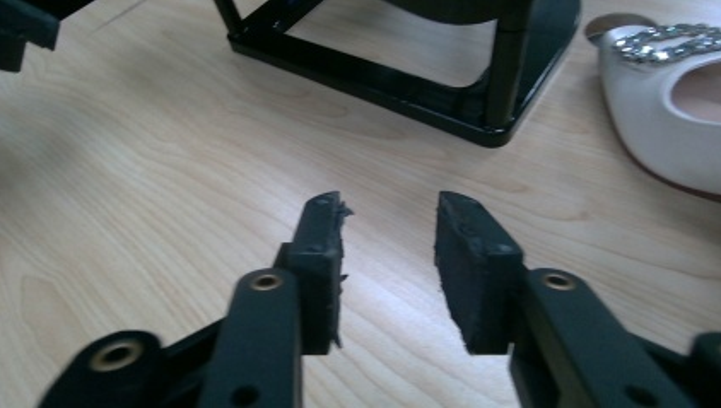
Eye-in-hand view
### How far are pixel [561, 313] and pixel [52, 371] from each other in centimetres?
25.9

### Any idea how far pixel [187, 202] is from pixel [188, 108] in centimetres?
10.0

### is pixel [265, 147] closer than 12 cm to the camera
No.

### Can you estimate how far pixel [158, 326] is from pixel [597, 214] in centimetres?
24.9

### How far from the camera would you say pixel [52, 371] is in centimetres?
20.4

### closest to cam between pixel [187, 202] and pixel [561, 313]?
pixel [561, 313]

### Taking pixel [597, 214] as the closer one, how much farther is pixel [188, 108] in centimetres?
11.0

### I want to know how far pixel [158, 326] is from the camera. In centimetres, please.
20.7

